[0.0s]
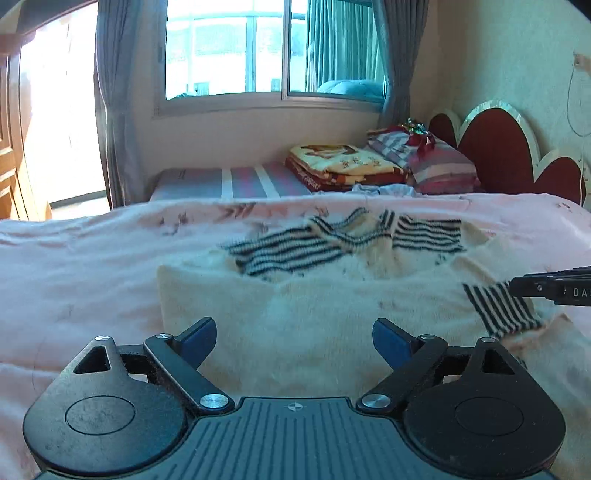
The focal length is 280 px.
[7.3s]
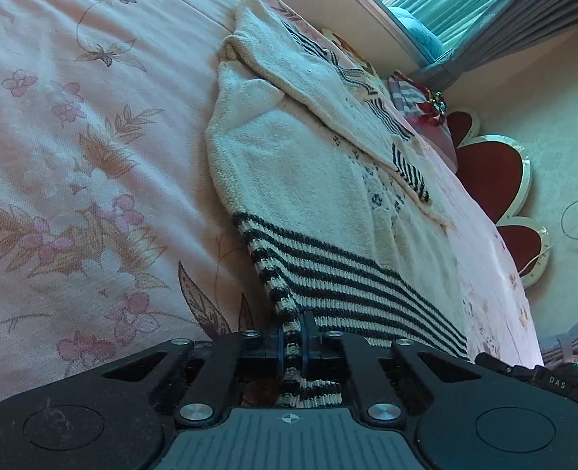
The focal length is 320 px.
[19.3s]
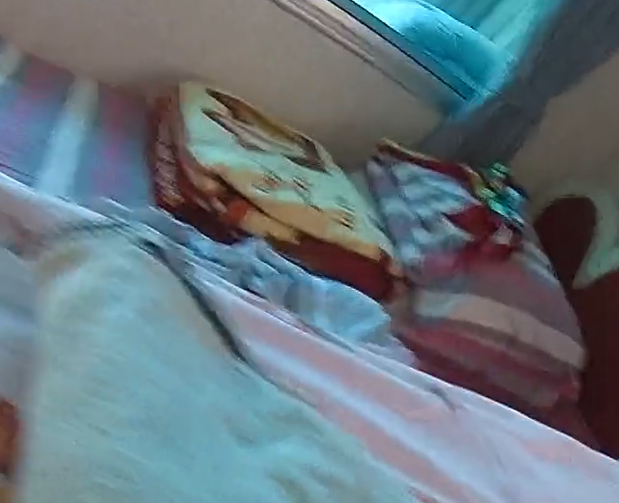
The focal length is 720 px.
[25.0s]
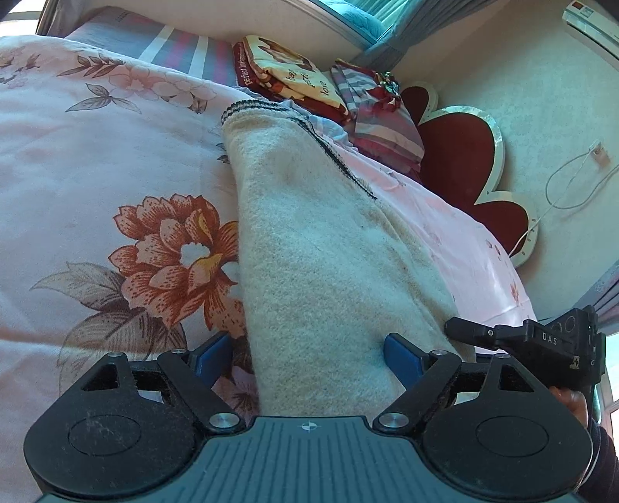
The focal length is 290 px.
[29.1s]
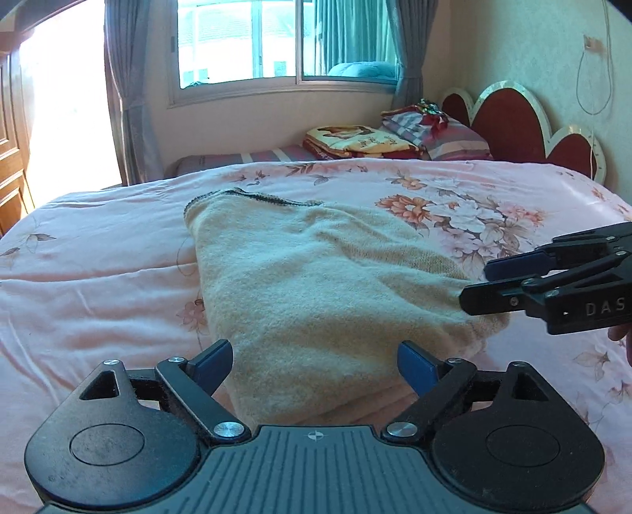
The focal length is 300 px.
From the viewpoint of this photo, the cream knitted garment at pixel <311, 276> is 0.22 meters away.
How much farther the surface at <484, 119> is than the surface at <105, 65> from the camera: 0.47 meters.
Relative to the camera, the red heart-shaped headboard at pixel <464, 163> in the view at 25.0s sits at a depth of 1.35 meters.
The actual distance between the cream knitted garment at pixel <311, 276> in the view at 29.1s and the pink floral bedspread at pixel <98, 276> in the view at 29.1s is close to 0.27 meters.
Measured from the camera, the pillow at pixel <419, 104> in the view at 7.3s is 1.54 meters away.
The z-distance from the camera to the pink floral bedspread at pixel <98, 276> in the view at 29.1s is 0.29 meters.
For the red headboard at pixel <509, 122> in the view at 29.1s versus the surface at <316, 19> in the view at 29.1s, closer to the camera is the red headboard at pixel <509, 122> in the view at 29.1s.
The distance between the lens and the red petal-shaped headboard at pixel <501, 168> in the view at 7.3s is 1.57 meters.
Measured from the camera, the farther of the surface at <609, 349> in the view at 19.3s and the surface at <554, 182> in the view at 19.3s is the surface at <554, 182> in the view at 19.3s.
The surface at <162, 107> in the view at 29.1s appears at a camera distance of 1.46 meters.
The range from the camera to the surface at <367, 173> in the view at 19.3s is 1.88 meters.
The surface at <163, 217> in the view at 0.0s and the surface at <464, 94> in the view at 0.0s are 2.07 meters apart.
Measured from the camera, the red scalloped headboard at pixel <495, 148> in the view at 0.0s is 1.26 meters away.
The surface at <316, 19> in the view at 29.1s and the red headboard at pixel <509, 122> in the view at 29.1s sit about 2.37 meters from each other.
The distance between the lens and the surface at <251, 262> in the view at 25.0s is 0.15 meters.
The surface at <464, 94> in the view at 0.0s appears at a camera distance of 1.44 meters.
